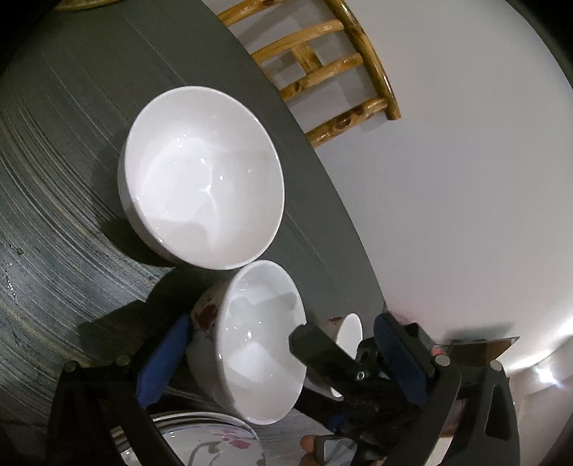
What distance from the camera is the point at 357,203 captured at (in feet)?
2.159

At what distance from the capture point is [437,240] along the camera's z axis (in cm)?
64.1

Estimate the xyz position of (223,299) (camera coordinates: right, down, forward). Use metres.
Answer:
(-0.029, 0.026, 0.106)

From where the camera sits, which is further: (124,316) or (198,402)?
(198,402)

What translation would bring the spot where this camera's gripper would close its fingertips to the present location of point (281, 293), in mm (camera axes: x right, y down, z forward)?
(-1, 1, 39)

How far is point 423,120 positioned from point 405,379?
1.837ft

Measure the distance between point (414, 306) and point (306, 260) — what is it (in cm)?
103.3

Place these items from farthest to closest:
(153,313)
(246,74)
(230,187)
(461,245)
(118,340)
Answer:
1. (461,245)
2. (246,74)
3. (230,187)
4. (153,313)
5. (118,340)

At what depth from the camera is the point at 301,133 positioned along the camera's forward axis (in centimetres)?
30.6

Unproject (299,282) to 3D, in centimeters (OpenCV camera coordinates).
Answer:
(1.9, 3.9, 24.9)

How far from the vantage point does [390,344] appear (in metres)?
0.086

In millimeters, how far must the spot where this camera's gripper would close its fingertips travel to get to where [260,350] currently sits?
66

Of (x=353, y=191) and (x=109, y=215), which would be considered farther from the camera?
(x=353, y=191)

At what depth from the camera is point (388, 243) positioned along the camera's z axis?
29.08 inches

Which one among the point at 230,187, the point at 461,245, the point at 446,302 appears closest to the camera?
the point at 230,187

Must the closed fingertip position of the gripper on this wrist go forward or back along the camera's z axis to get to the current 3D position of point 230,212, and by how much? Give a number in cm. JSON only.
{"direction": "forward", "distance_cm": 3.4}

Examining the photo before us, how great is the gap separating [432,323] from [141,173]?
1.492 m

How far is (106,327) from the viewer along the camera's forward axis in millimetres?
90

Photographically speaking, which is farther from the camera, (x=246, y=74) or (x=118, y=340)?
(x=246, y=74)

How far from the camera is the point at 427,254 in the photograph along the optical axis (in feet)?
2.315

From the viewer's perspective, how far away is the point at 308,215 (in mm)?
284

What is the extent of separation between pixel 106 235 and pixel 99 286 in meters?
0.029

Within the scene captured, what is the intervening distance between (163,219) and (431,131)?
0.584m

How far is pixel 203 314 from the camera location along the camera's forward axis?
4.13 inches

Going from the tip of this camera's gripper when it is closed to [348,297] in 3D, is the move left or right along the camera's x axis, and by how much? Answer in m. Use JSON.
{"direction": "right", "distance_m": 0.121}

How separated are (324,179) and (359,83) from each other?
28.3 cm

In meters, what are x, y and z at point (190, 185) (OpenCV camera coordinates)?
(-0.067, -0.046, 0.147)
